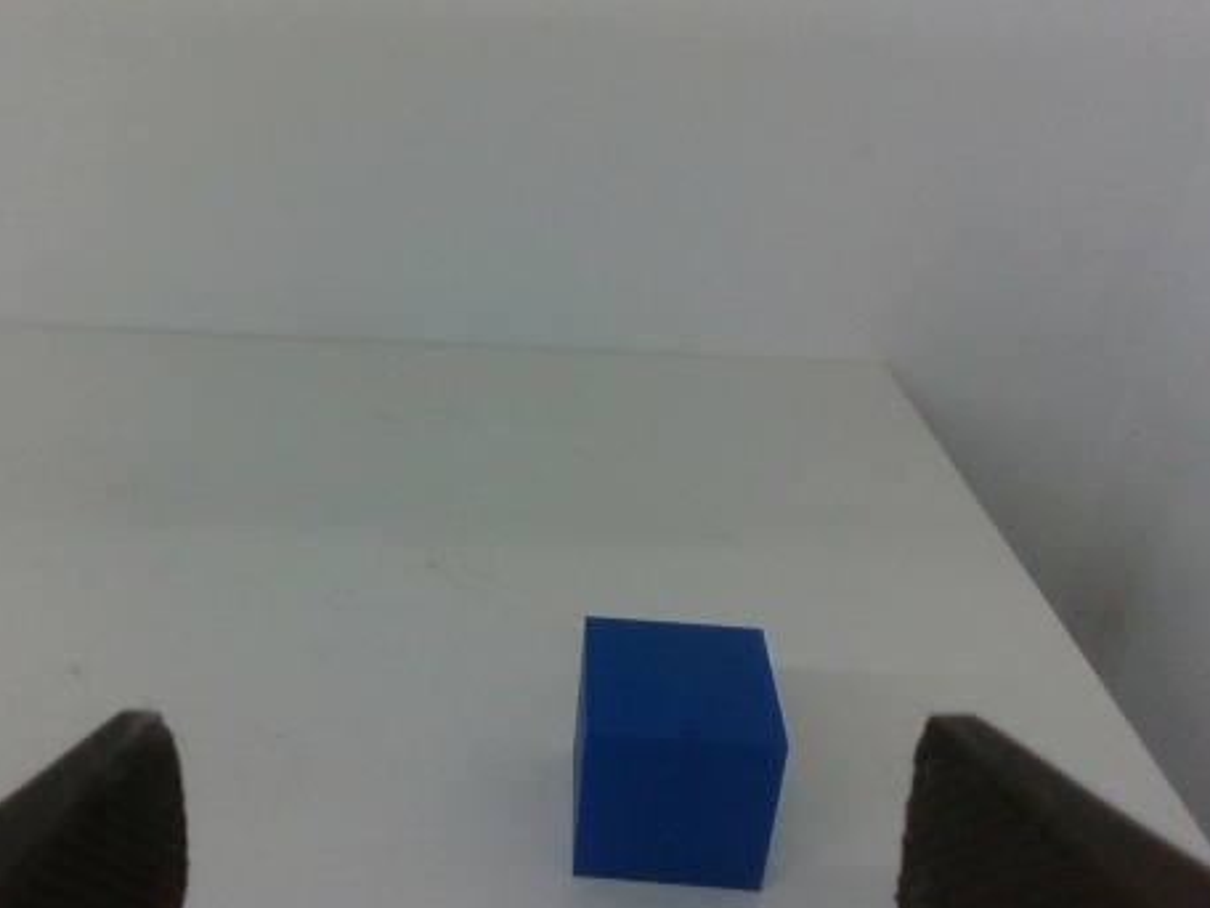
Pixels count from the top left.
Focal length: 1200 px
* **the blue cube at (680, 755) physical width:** 4.9 centimeters
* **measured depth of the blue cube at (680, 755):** 28.7 centimeters
